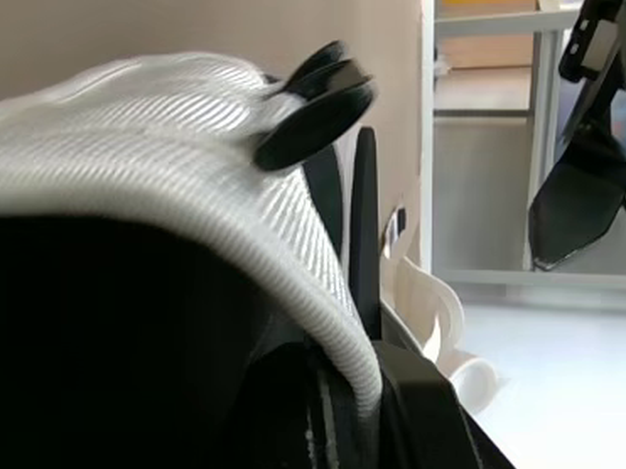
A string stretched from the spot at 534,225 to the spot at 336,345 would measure 7.7 in.
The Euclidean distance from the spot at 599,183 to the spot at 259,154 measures 8.6 in.
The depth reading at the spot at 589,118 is 10.1 in.
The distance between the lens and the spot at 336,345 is 2.7 in.
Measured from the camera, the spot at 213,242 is 2.5 in away.
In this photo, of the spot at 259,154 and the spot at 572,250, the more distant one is the spot at 572,250.
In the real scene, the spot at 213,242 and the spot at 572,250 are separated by 8.1 in, point to point.
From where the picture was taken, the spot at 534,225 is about 9.8 in away.
